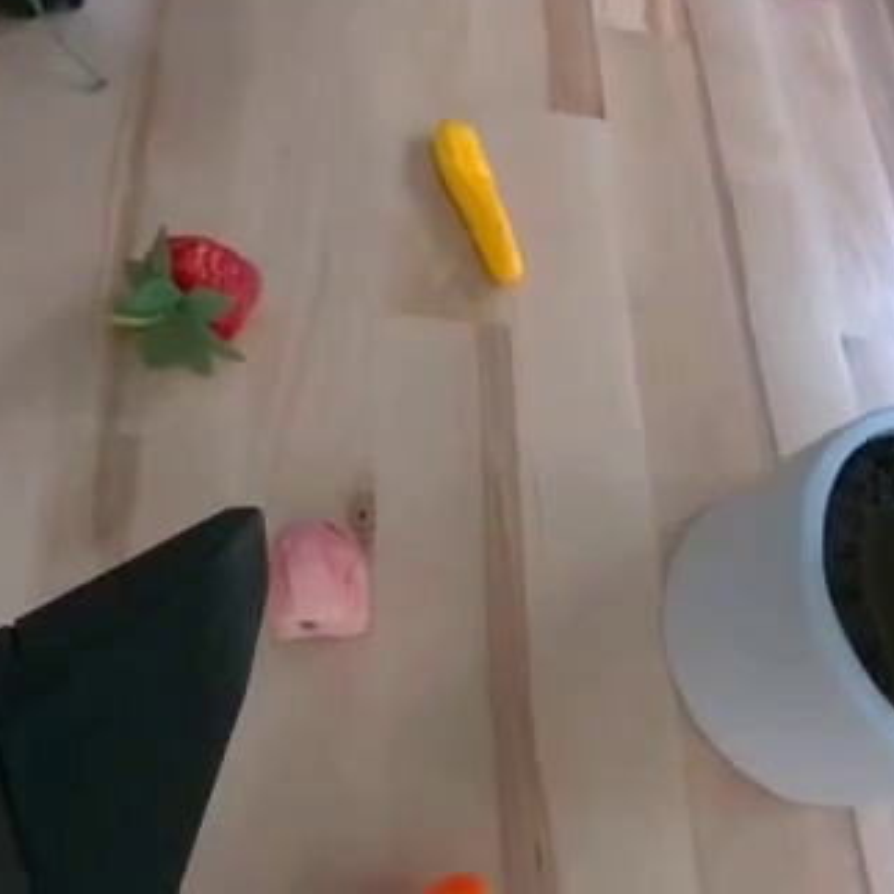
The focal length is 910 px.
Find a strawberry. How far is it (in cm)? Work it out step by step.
Pixel: (195, 280)
Opposite edges: (166, 365), (207, 238)
Apparent span = √((207 − 166)² + (365 − 238)²) = 133 px
Actual span ≈ 3.8 cm
Depth = focal length × actual span / apparent span = 910 × 3.8 / 133 = 26.0 cm
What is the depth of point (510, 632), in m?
0.255
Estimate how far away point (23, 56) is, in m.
0.284
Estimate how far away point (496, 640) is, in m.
0.253
